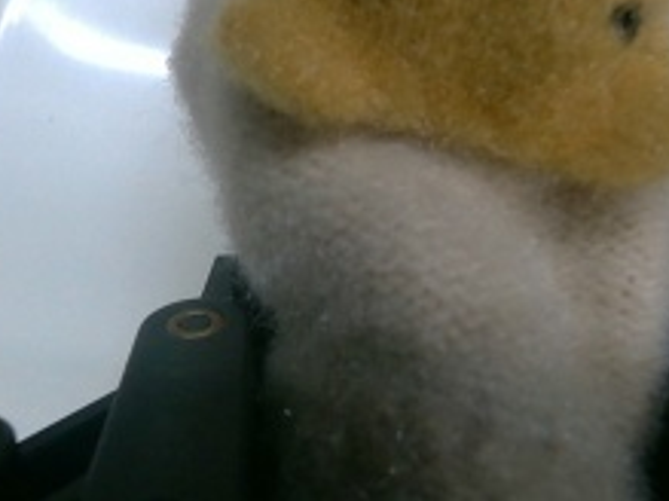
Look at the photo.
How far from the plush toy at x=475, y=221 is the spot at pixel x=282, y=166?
23 millimeters

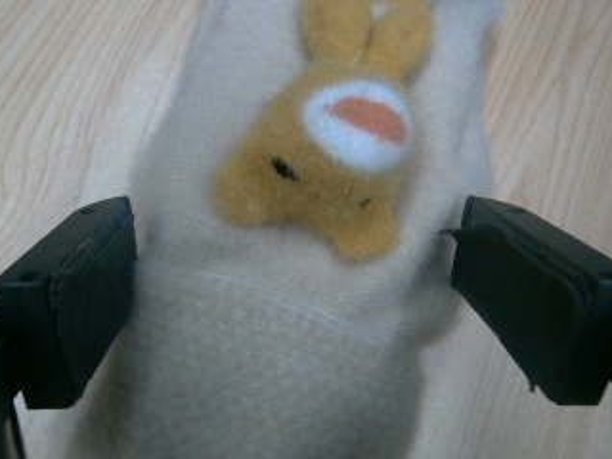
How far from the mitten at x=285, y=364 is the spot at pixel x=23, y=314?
44 millimeters

